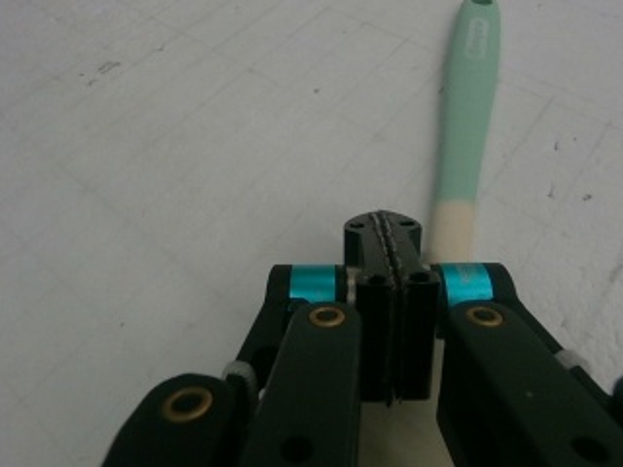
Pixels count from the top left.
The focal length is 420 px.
The z-distance from the camera to the spot at pixel (224, 269) is 5 in.
The z-distance from the camera to the spot at pixel (538, 65) is 6 in.
Between the spot at pixel (557, 213) and the spot at pixel (222, 139), the nearer to the camera turns out to be the spot at pixel (557, 213).
Between the spot at pixel (405, 298) and the spot at pixel (61, 288), the object deeper in the scene is the spot at pixel (61, 288).
The Euclidean distance from the spot at pixel (306, 160) to the spot at pixel (224, 269) measures 2 in.
